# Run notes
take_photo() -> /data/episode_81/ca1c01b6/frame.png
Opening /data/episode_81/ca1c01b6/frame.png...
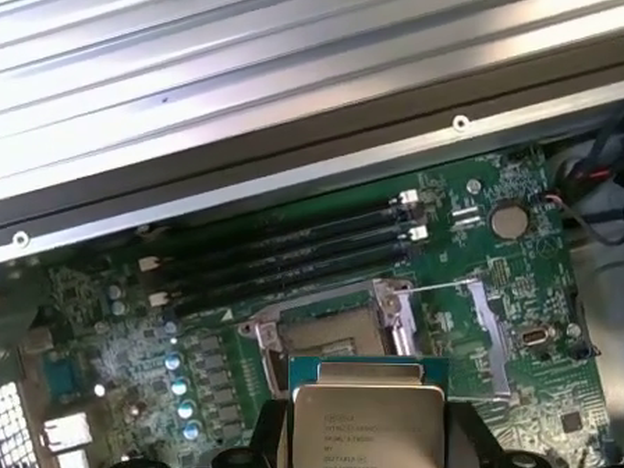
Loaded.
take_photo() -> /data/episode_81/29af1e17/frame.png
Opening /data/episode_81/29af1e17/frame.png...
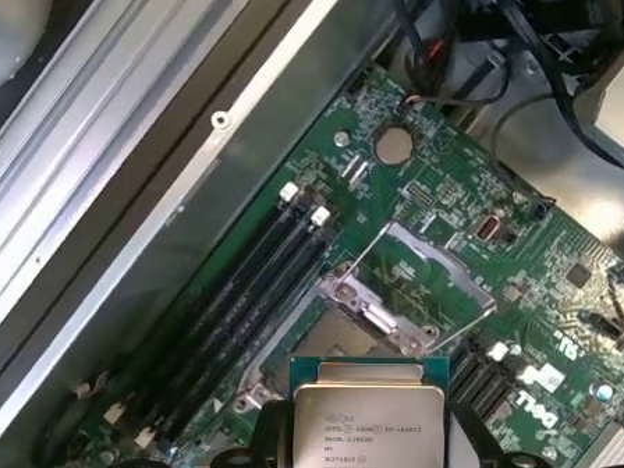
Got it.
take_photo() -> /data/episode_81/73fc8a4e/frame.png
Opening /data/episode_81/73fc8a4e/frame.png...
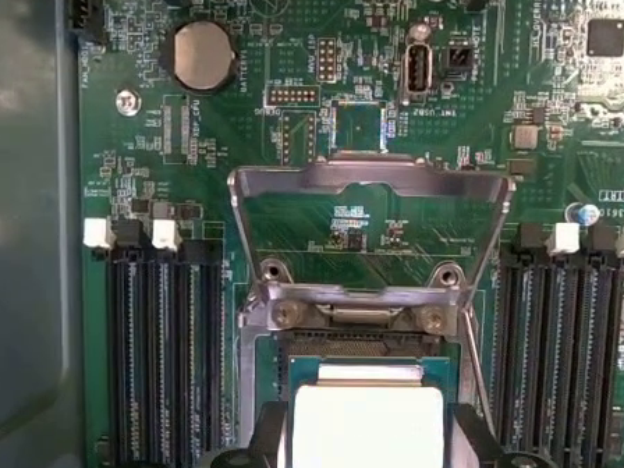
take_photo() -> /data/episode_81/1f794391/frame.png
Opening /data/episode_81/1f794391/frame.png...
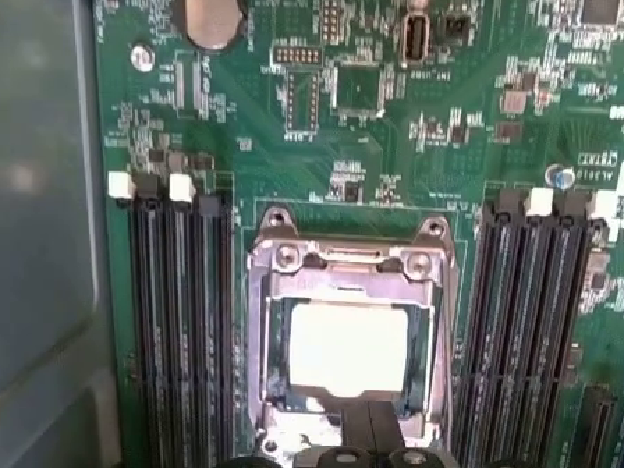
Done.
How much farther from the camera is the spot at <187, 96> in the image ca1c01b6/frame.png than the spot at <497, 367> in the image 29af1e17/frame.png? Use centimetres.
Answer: 7
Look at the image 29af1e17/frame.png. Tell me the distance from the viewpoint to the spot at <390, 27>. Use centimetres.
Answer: 30
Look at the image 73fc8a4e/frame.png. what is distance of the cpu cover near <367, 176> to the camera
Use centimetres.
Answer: 11
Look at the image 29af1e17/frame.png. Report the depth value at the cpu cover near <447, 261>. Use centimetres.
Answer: 29
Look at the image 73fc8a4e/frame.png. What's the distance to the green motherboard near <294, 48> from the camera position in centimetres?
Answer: 17
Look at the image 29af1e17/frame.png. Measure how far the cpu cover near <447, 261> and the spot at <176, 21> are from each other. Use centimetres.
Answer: 21
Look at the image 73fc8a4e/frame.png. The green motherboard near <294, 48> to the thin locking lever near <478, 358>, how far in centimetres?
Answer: 11
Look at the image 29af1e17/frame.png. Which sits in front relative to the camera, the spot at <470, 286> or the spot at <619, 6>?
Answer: spot at <619, 6>
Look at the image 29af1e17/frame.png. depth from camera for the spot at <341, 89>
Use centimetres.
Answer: 30
